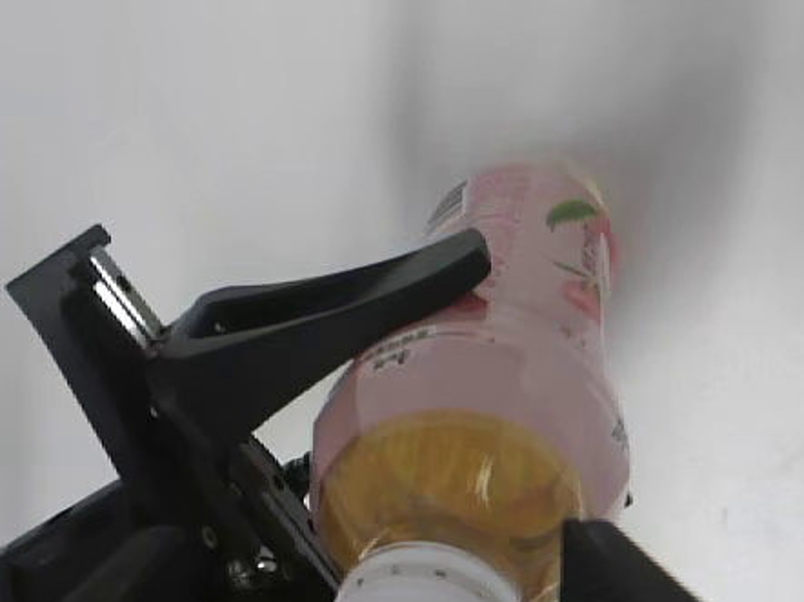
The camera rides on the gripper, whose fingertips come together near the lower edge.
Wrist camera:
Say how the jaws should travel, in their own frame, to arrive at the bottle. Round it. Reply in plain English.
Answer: 2 cm to the right, 1 cm up and 2 cm forward, relative to the hand.
